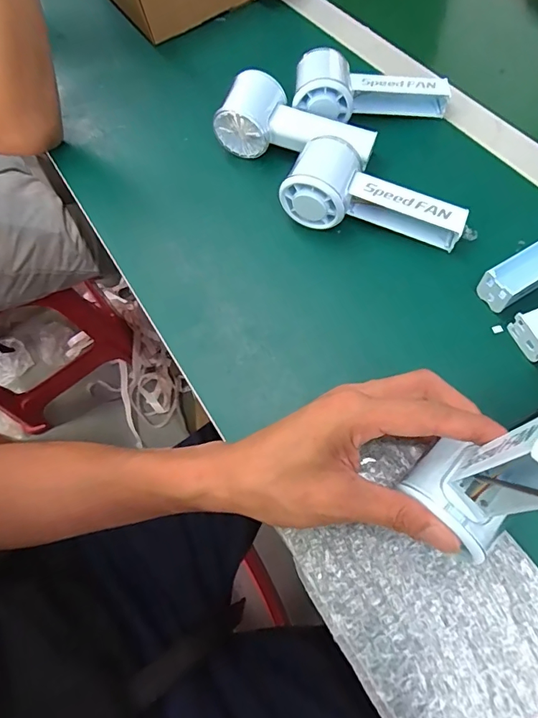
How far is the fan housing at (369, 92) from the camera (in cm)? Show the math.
Endpoints: (295, 74), (445, 114)
Actual span: about 15.5 cm
Apparent span = sqrt((445 - 295)^2 + (114 - 74)^2) = 155 px
Focal length: about 450 px
Depth = focal length * actual span / apparent span = 450 * 15.5 / 155 = 45.0 cm
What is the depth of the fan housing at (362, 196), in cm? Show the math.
Endpoints: (294, 164), (450, 252)
Actual span: about 15.3 cm
Apparent span = sqrt((450 - 294)^2 + (252 - 164)^2) = 179 px
Depth = focal length * actual span / apparent span = 450 * 15.3 / 179 = 38.5 cm
